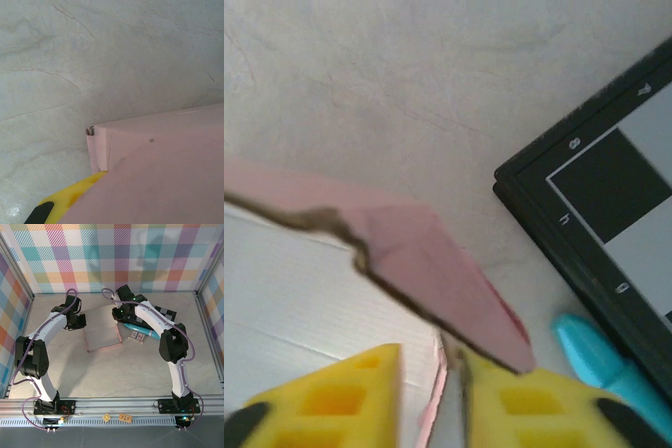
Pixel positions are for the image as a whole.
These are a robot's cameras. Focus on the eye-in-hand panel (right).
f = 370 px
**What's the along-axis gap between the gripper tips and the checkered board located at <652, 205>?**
85 millimeters along the approach axis.

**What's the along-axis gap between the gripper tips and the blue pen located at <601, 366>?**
61 millimeters along the approach axis.

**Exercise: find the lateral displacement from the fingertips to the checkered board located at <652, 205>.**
My estimate is 102 millimeters right.

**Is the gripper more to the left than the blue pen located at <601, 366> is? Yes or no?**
Yes

